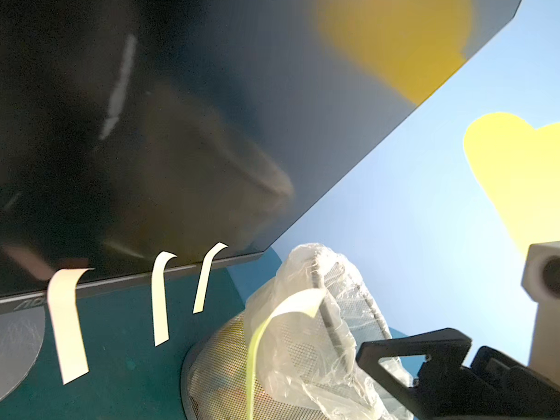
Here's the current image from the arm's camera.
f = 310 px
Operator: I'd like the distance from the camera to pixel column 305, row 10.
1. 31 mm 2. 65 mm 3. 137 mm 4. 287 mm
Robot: 3. 137 mm
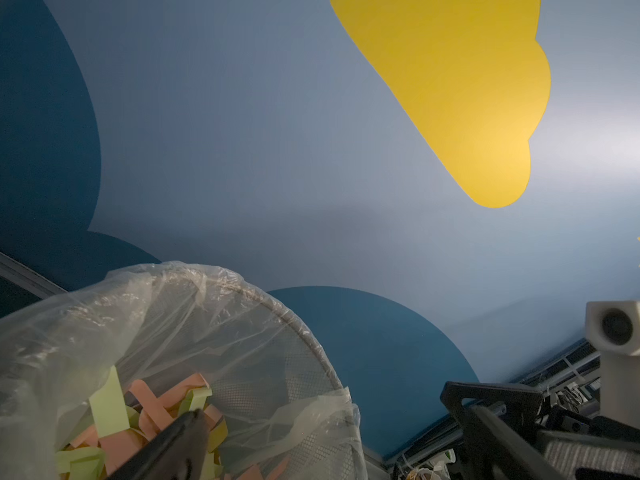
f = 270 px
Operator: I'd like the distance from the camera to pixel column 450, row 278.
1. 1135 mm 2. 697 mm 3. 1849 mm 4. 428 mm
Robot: 4. 428 mm
